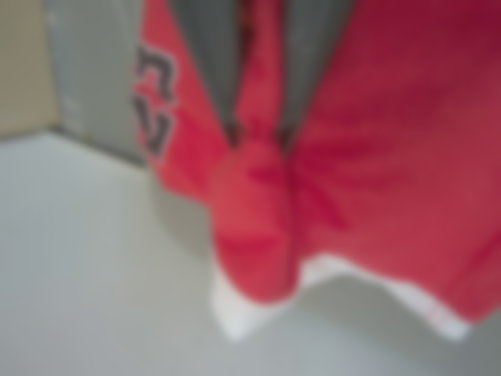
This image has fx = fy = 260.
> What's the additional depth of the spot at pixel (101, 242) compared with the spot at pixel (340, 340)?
2.9 inches
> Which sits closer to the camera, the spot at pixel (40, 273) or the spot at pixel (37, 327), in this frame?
The spot at pixel (37, 327)
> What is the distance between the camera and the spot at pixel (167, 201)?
12.6 inches
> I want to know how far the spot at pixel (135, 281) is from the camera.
15.2 inches
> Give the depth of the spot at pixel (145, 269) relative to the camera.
15.9 inches
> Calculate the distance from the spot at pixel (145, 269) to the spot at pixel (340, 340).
11.8 inches
